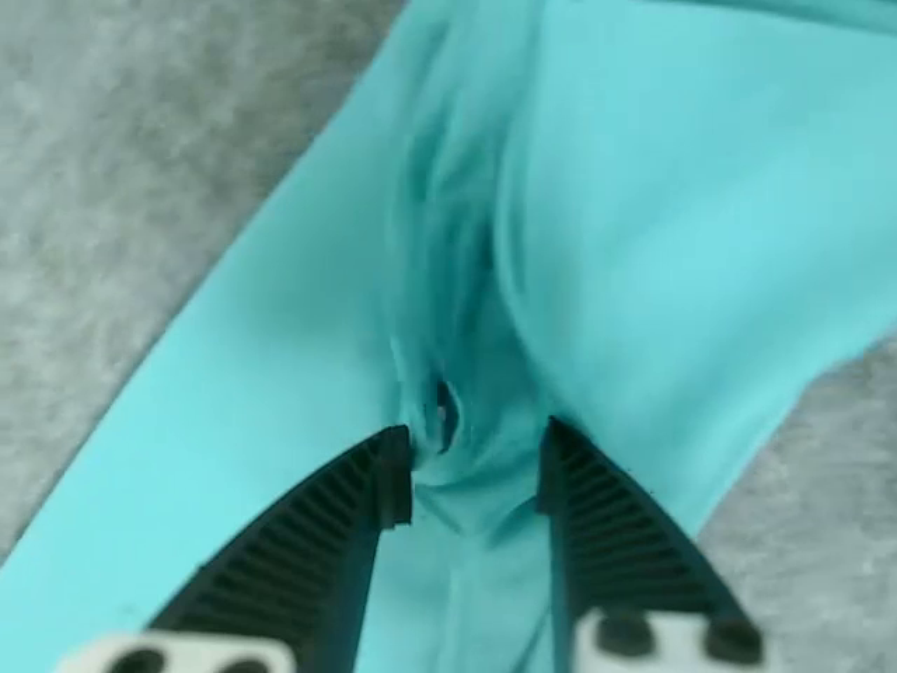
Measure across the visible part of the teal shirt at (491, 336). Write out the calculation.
Physical span ≈ 15.9 cm
Edge pixels: (163, 336), (880, 336)
Span in the image = 880 - 163 = 717 px
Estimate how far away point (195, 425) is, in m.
0.16
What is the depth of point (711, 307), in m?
0.13
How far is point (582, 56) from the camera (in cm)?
11.9
